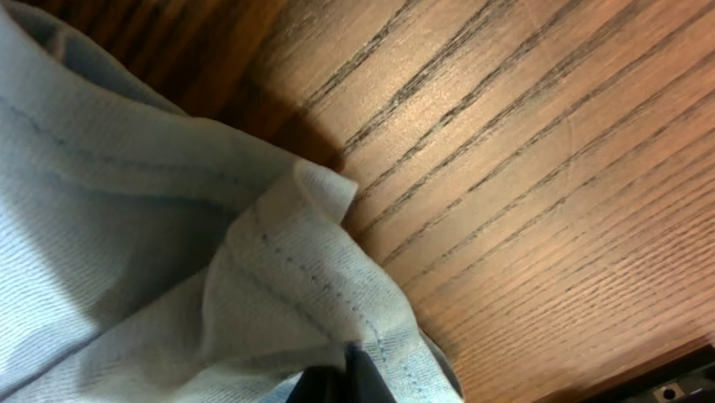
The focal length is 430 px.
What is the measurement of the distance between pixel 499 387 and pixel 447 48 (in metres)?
0.140

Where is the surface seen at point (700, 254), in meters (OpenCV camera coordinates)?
(0.100, 0.015, 0.129)

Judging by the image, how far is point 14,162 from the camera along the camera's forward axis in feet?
0.234

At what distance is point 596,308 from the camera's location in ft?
0.459

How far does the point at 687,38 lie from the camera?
83 millimetres

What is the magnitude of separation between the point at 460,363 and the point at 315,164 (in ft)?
0.334

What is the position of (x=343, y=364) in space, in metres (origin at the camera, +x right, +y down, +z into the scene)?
(-0.003, 0.034, 0.088)

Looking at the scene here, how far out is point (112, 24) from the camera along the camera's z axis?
0.065 meters

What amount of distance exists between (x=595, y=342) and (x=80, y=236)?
16.3 centimetres

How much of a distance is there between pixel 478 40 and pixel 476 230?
0.156 feet

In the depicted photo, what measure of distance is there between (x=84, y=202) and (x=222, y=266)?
0.028m

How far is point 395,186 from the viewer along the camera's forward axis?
9.4 centimetres

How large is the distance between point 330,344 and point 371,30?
2.72 inches

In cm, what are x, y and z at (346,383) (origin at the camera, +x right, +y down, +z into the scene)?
(-0.2, 3.3, 7.8)

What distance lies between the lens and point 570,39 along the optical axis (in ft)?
0.260

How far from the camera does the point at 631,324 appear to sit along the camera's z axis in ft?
0.495

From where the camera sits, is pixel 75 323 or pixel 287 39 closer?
pixel 287 39

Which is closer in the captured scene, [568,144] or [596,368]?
[568,144]

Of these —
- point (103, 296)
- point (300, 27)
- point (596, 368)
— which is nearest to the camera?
point (300, 27)

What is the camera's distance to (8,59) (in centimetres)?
6.3

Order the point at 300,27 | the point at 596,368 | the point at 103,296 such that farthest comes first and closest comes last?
1. the point at 596,368
2. the point at 103,296
3. the point at 300,27

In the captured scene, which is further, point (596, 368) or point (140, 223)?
point (596, 368)

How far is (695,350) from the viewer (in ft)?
0.562
